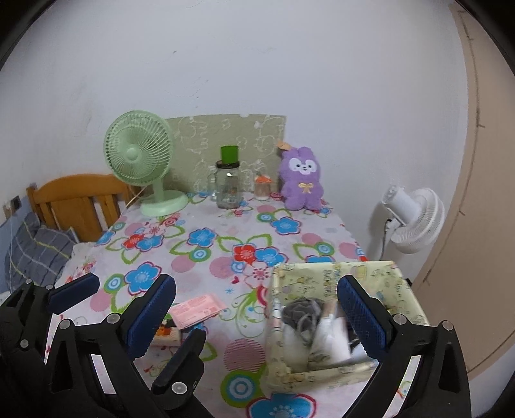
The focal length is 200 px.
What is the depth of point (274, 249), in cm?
43.6
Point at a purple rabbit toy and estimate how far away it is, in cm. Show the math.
Position in the image: (301, 178)
Endpoints: (278, 177), (320, 176)
Span in the image = √((320 - 278)² + (177 - 176)²) = 42 px
Physical span ≈ 13.5 cm
Distance from the camera = focal length × physical span / span in the image = 200 × 13.5 / 42 = 64.3 cm
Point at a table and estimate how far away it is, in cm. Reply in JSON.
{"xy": [206, 257], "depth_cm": 40.9}
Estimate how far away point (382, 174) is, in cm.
70.1
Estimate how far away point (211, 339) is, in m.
0.248
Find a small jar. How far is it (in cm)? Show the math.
Position in the image: (263, 188)
Endpoints: (261, 199), (263, 174)
Span in the image = √((263 - 261)² + (199 - 174)²) = 25 px
Physical span ≈ 8.5 cm
Distance from the camera = focal length × physical span / span in the image = 200 × 8.5 / 25 = 68.0 cm
